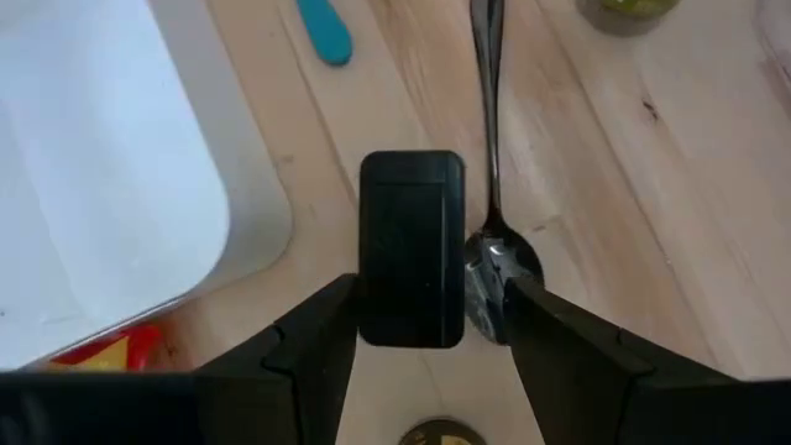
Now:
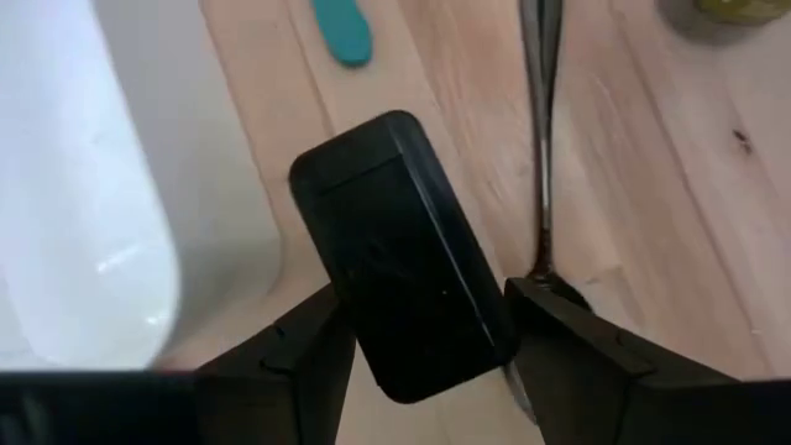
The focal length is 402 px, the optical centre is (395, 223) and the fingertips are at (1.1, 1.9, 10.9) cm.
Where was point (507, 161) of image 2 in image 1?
[464, 134]
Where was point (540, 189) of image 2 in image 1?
[491, 157]
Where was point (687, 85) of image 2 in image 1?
[605, 69]
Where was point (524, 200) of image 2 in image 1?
[478, 165]
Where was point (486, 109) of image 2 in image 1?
[446, 95]
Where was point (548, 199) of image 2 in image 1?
[497, 164]
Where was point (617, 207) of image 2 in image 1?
[554, 168]
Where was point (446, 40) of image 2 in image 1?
[412, 41]
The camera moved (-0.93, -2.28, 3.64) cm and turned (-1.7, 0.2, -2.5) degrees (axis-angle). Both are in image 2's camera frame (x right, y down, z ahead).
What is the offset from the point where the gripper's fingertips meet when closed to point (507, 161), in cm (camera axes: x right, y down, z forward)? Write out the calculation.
Same point in image 1: (464, 134)
Lens distortion: small
With the camera's turn undone = (464, 134) rotated by (1.7, -0.2, 2.5) degrees = (467, 125)
Disparity in x = 467 - 507 = -40 px
Pixels from centre = 467 - 395 = 72 px
Depth = (focal length * move right - pixels from centre * move ahead) / disparity = (402 * (-0.93) - 72 * 3.64) / (-40) = (-373.86 - 262.08) / (-40) = -635.94 / (-40) = 15.9 cm
Right of the camera = (x - centre x) * depth / focal length = (507 - 395) * 15.9 / 402 = 4.4 cm
Down from the camera = (y - centre y) * depth / focal length = (161 - 223) * 15.9 / 402 = -2.5 cm
Offset = (right, down, depth) - fingertips = (4.4, -2.5, 15.9) - (1.1, 1.9, 10.9) = (3.3, -4.4, 5.0) cm
If I closed now, would that point be between the fingertips? no
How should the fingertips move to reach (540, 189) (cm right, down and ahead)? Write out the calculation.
Same point in image 1: (491, 157)
Lens distortion: small
With the camera's turn undone = (491, 157) rotated by (1.7, -0.2, 2.5) degrees = (493, 149)
Disparity in x = 493 - 540 = -47 px
Pixels from centre = 493 - 395 = 98 px
Depth = (focal length * move right - pixels from centre * move ahead) / disparity = (402 * (-0.93) - 98 * 3.64) / (-47) = (-373.86 - 356.72) / (-47) = -730.58 / (-47) = 15.5 cm
Right of the camera = (x - centre x) * depth / focal length = (540 - 395) * 15.5 / 402 = 5.6 cm
Down from the camera = (y - centre y) * depth / focal length = (189 - 223) * 15.5 / 402 = -1.3 cm
Offset = (right, down, depth) - fingertips = (5.6, -1.3, 15.5) - (1.1, 1.9, 10.9) = (4.5, -3.2, 4.6) cm
If I closed now, would that point be between the fingertips? no
